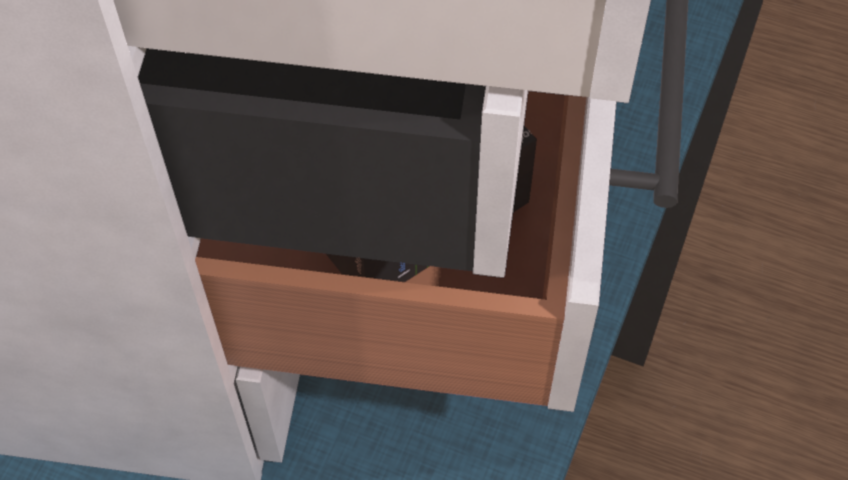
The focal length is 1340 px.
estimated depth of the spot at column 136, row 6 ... 410 millimetres
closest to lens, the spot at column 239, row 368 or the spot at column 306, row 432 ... the spot at column 239, row 368
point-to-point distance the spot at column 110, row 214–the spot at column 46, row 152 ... 41 millimetres
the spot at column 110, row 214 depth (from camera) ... 495 millimetres
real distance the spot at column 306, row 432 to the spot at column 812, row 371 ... 1112 millimetres
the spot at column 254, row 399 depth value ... 666 millimetres
